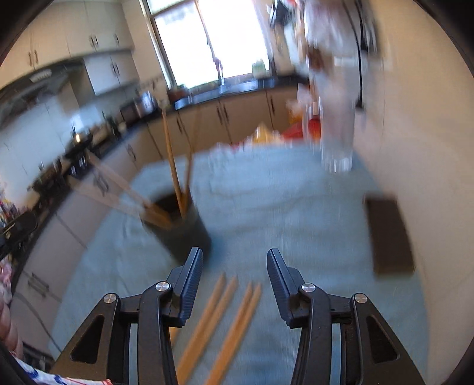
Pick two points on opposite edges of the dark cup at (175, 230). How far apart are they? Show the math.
True size ≈ 6.5 cm
Endpoints: (158, 239), (201, 219)
Size in pixels = √((201 − 158)² + (239 − 219)²) = 47 px
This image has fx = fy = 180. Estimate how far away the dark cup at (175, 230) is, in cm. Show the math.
Depth = focal length × true size / size in pixels = 180 × 6.5 / 47 = 24.9 cm
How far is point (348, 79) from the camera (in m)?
0.463
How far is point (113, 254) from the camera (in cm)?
33.2
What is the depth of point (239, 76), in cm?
155.3
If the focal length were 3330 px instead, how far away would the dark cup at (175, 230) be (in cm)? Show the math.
Depth = focal length × true size / size in pixels = 3330 × 6.5 / 47 = 460.5 cm
